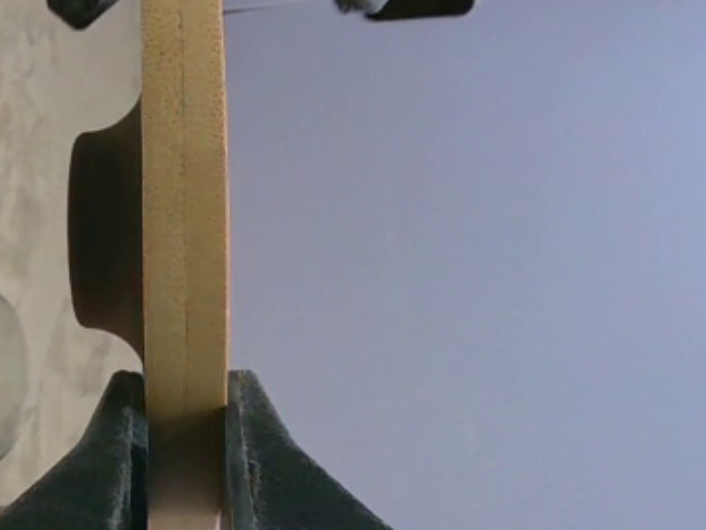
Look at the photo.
distance to the point at column 625, row 267 minus distance to the point at column 176, row 228: 27.2 in
farther target (the point at column 30, row 175, the point at column 582, row 394): The point at column 582, row 394
the point at column 586, row 422 depth value: 29.8 in
the point at column 647, row 374 depth estimate: 30.1 in
viewer distance to the point at column 693, row 323: 30.6 in
